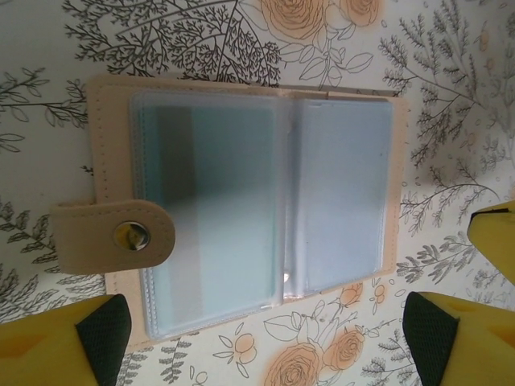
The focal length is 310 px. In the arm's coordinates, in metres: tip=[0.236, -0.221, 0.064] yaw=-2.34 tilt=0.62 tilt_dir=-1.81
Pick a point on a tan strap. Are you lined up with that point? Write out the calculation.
Tan strap: at (84, 228)
Going straight down, the gripper lands at: (210, 262)
Gap right in the picture ≈ -0.045 m
Gap up in the picture ≈ 0.026 m
Picture right, in the arm's axes = (cos(yaw), sin(yaw)) = (cos(-2.34), sin(-2.34)) = (-0.696, -0.718)
Picture up, in the arm's axes = (-sin(yaw), cos(yaw)) = (0.718, -0.696)
Move = gap right × picture right + gap up × picture up = -0.045 × (-0.696, -0.718) + 0.026 × (0.718, -0.696) = (0.050, 0.014) m
New position = tip + move = (0.236, -0.221) + (0.050, 0.014) = (0.286, -0.207) m
Length of the move = √(0.050² + 0.014²) = 0.052 m
Lined up (within 0.02 m)? 0.052 ≥ 0.02, so no
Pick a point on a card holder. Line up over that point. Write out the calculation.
Card holder: at (274, 181)
Going straight down, the gripper lands at: (210, 262)
Gap right in the picture ≈ 0.029 m
Gap up in the picture ≈ 0.033 m
Picture right, in the arm's axes = (cos(yaw), sin(yaw)) = (cos(-2.34), sin(-2.34)) = (-0.696, -0.718)
Picture up, in the arm's axes = (-sin(yaw), cos(yaw)) = (0.718, -0.696)
Move = gap right × picture right + gap up × picture up = 0.029 × (-0.696, -0.718) + 0.033 × (0.718, -0.696) = (0.004, -0.044) m
New position = tip + move = (0.236, -0.221) + (0.004, -0.044) = (0.240, -0.265) m
Length of the move = √(0.004² + (-0.044)²) = 0.044 m
Already lined up (within 0.02 m)? 0.044 ≥ 0.02, so no
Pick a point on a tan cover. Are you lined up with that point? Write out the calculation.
Tan cover: at (109, 92)
Going straight down, the gripper lands at: (210, 262)
Gap right in the picture ≈ -0.033 m
Gap up in the picture ≈ 0.067 m
Picture right, in the arm's axes = (cos(yaw), sin(yaw)) = (cos(-2.34), sin(-2.34)) = (-0.696, -0.718)
Picture up, in the arm's axes = (-sin(yaw), cos(yaw)) = (0.718, -0.696)
Move = gap right × picture right + gap up × picture up = -0.033 × (-0.696, -0.718) + 0.067 × (0.718, -0.696) = (0.071, -0.023) m
New position = tip + move = (0.236, -0.221) + (0.071, -0.023) = (0.307, -0.244) m
Length of the move = √(0.071² + (-0.023)²) = 0.075 m
Lined up (within 0.02 m)? 0.075 ≥ 0.02, so no
